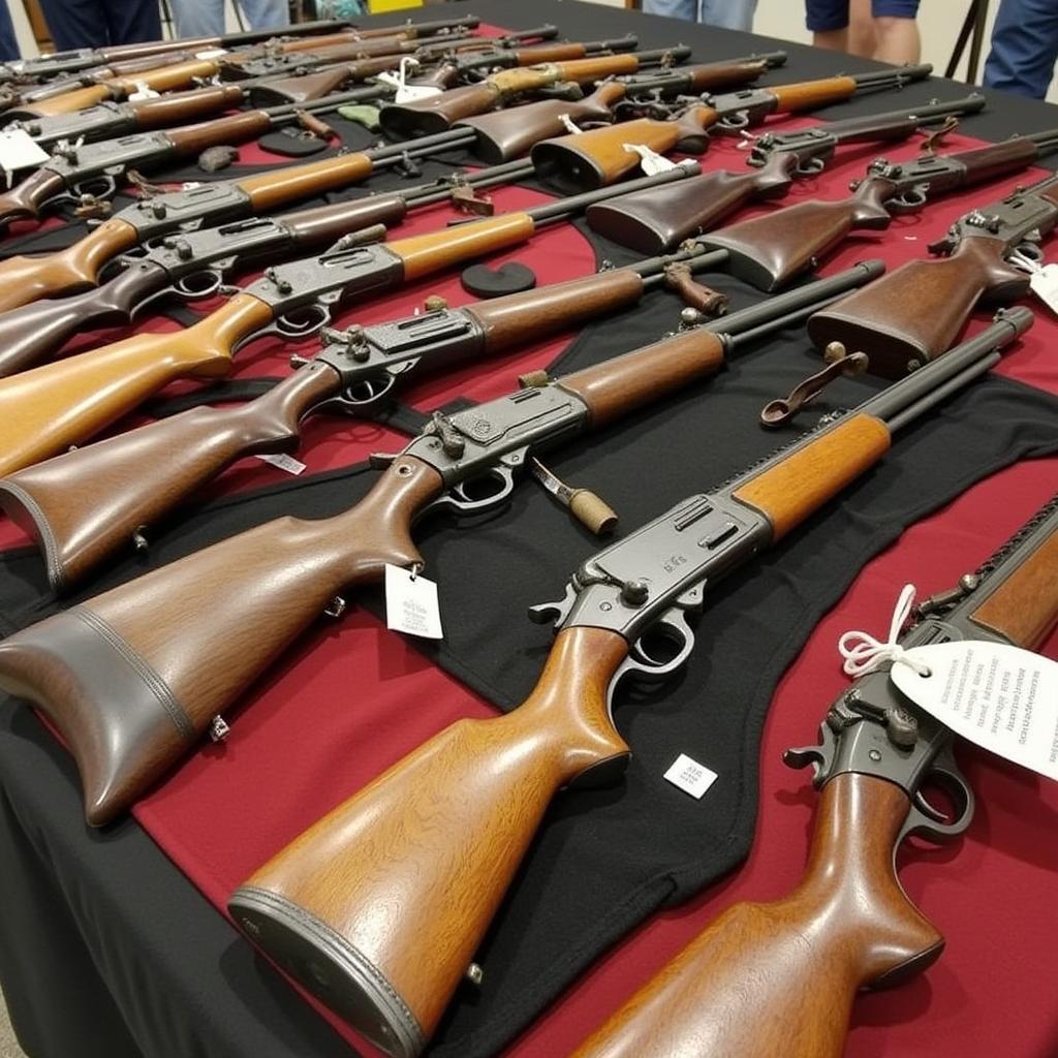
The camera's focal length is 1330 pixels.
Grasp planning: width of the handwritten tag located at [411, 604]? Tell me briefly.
About 0.05 metres.

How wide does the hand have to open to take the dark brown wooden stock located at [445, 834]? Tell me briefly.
It measures about 0.11 metres.

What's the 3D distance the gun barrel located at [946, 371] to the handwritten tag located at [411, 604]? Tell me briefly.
The distance is about 0.63 metres.

